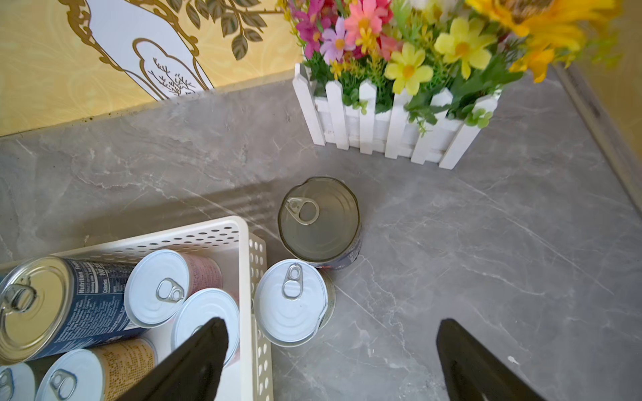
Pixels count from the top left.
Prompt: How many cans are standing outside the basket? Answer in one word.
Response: Two

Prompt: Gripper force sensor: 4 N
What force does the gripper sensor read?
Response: The gripper force sensor reads 4 N.

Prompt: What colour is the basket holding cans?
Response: The basket is white.

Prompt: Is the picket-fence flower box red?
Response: No, it's white.

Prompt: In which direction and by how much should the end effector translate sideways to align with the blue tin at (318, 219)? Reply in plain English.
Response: The TCP must translate sideways to align with the blue tin at (318, 219), by 0.009m left.

